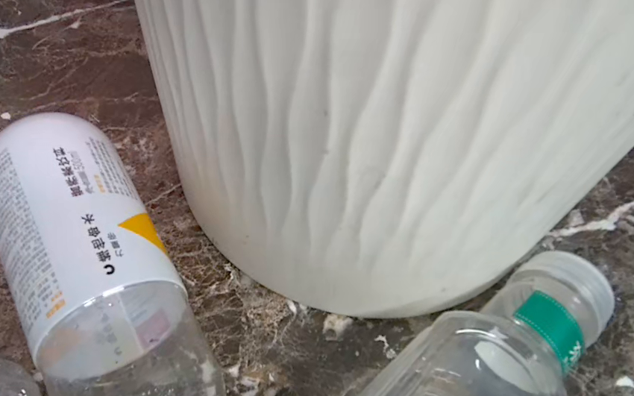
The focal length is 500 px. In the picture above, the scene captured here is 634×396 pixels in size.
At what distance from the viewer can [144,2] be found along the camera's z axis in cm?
17.6

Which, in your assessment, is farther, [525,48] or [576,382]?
[576,382]

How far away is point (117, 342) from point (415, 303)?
0.139 metres

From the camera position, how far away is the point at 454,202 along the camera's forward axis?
0.179 m

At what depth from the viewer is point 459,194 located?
0.573ft

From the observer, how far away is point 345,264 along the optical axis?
0.215 m

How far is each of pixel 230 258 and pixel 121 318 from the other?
3.52 inches

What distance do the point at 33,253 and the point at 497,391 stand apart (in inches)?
7.11

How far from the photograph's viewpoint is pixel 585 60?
0.134m

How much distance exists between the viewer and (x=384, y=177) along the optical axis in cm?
16.9

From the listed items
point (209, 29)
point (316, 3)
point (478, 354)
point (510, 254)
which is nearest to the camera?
point (316, 3)

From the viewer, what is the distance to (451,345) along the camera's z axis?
197 mm

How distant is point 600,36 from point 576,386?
0.587 ft

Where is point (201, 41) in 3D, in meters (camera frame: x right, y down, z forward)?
(-0.037, -0.045, 0.157)

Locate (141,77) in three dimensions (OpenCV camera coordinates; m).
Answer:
(-0.123, -0.077, 0.345)

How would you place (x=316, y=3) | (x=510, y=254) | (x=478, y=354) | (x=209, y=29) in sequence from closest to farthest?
1. (x=316, y=3)
2. (x=209, y=29)
3. (x=478, y=354)
4. (x=510, y=254)

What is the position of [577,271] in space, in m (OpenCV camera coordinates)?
(0.110, 0.031, 0.231)

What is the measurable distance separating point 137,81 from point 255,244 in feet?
0.570

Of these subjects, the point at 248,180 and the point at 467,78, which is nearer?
the point at 467,78

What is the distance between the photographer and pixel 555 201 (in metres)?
0.200

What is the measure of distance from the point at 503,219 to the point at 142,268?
0.137 meters

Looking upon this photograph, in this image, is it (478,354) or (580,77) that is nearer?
(580,77)

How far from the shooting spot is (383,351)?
0.248 metres
